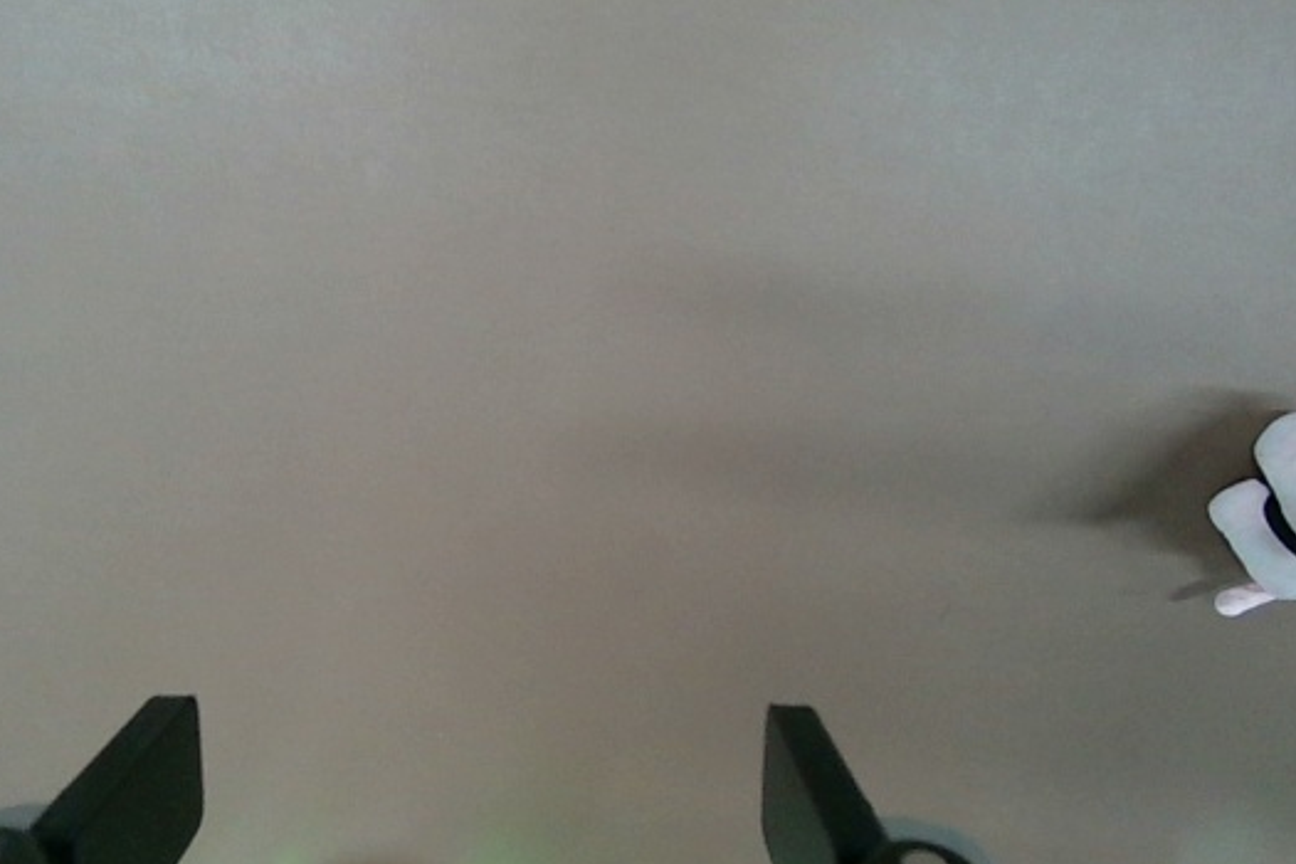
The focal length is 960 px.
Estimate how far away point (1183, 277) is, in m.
0.594
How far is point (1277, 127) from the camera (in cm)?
57.0
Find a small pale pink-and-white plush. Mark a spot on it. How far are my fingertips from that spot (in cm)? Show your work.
Where the fingertips would meet: pixel (482, 764), depth: about 16.4 cm
Small pale pink-and-white plush: pixel (1289, 455), depth: about 59.0 cm
Ahead = object depth - fingertip depth = 59.0 - 16.4 = 42.6 cm
Right of the fingertips: about 47.5 cm
Down from the fingertips: about -3.0 cm
Total distance = sqrt(ahead^2 + right^2 + down^2) = sqrt(42.6^2 + 47.5^2 + (-3.0)^2) = 63.9 cm
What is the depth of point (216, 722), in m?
0.661
